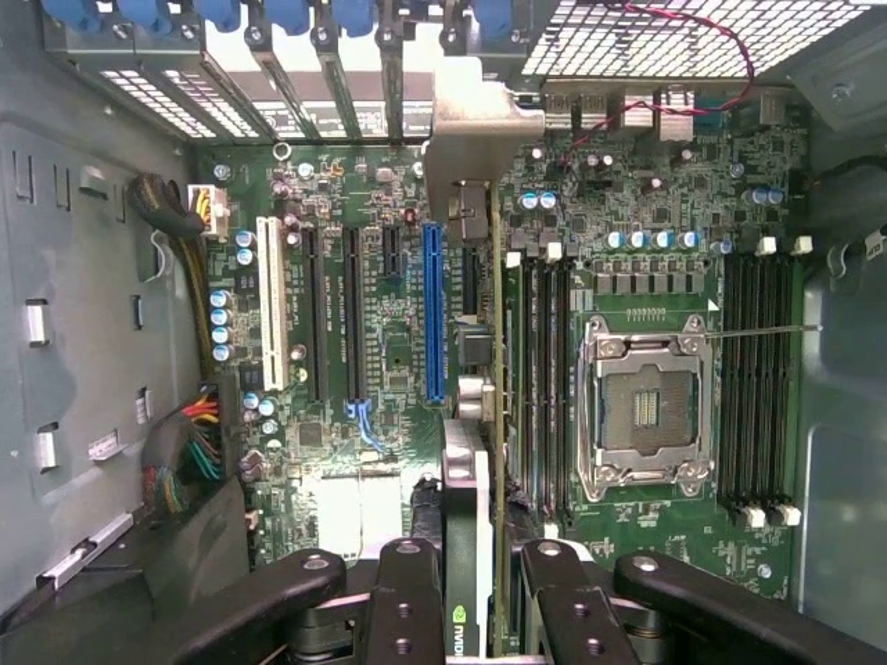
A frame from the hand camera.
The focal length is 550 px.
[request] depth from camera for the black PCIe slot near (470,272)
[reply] 28 cm
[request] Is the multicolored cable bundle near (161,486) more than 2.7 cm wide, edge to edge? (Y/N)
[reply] N
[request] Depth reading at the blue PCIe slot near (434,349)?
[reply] 29 cm
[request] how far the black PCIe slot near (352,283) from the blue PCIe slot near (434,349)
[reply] 5 cm
